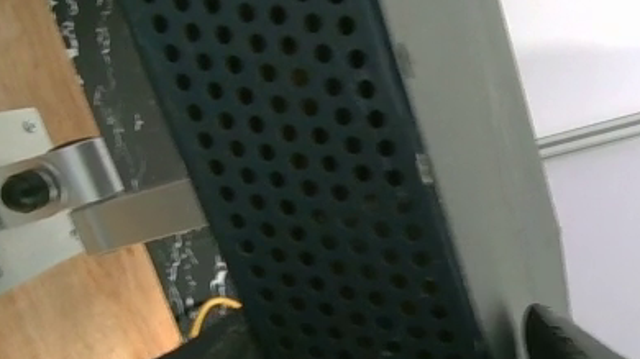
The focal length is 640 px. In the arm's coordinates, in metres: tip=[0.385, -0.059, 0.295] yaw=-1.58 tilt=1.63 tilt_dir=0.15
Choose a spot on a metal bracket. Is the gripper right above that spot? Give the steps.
Metal bracket: pixel (77, 209)
Going straight down, the gripper lands at: (402, 321)
Gap right in the picture ~ 0.041 m (as if seen from straight overhead; perspective puts the point's pixel left of the landing spot)
Gap up in the picture ~ 0.187 m
Picture right, in the arm's axes = (cos(yaw), sin(yaw)) = (cos(-1.58), sin(-1.58)) = (-0.009, -1.000)
Picture up, in the arm's axes = (-sin(yaw), cos(yaw)) = (1.000, -0.009)
Move = gap right * picture right + gap up * picture up = 0.041 * (-0.009, -1.000) + 0.187 * (1.000, -0.009) = (0.187, -0.043) m
Target = tip + move = (0.385, -0.059) + (0.187, -0.043) = (0.572, -0.102) m
Distance to move = sqrt(0.187**2 + (-0.043)**2) = 0.192 m
Lined up (within 0.02 m)? 0.192 >= 0.02, so no
